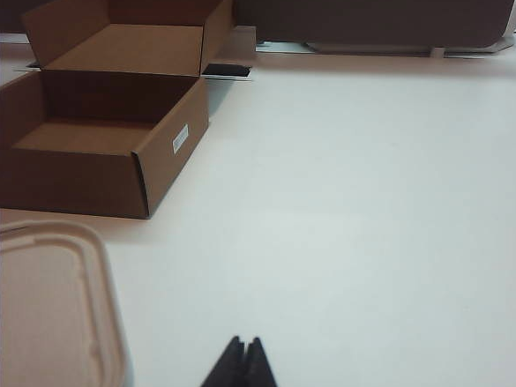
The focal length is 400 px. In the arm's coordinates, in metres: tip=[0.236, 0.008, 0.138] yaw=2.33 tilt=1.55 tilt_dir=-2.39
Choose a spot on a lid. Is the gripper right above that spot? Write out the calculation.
Lid: pixel (50, 318)
Going straight down, the gripper lands: below the image
Offset right in the image ≈ -0.138 m
Offset up in the image ≈ 0.109 m
Image right, in the arm's axes = (cos(yaw), sin(yaw)) = (cos(2.33), sin(2.33)) = (-0.688, 0.725)
Image up, in the arm's axes = (-sin(yaw), cos(yaw)) = (-0.725, -0.688)
Move = offset right * image right + offset up * image up = -0.138 * (-0.688, 0.725) + 0.109 * (-0.725, -0.688) = (0.016, -0.175) m
Target = tip + move = (0.236, 0.008) + (0.016, -0.175) = (0.252, -0.167) m
Distance to move = sqrt(0.016^2 + (-0.175)^2) = 0.176 m
Lined up (within 0.02 m)? 0.176 >= 0.02, so no
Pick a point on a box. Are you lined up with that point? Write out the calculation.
Box: pixel (103, 155)
Going straight down, the gripper lands: below the image
Offset right in the image ≈ -0.131 m
Offset up in the image ≈ 0.212 m
Image right, in the arm's axes = (cos(yaw), sin(yaw)) = (cos(2.33), sin(2.33)) = (-0.688, 0.725)
Image up, in the arm's axes = (-sin(yaw), cos(yaw)) = (-0.725, -0.688)
Move = offset right * image right + offset up * image up = -0.131 * (-0.688, 0.725) + 0.212 * (-0.725, -0.688) = (-0.064, -0.241) m
Target = tip + move = (0.236, 0.008) + (-0.064, -0.241) = (0.172, -0.233) m
Distance to move = sqrt((-0.064)^2 + (-0.241)^2) = 0.249 m
Lined up (within 0.02 m)? 0.249 >= 0.02, so no
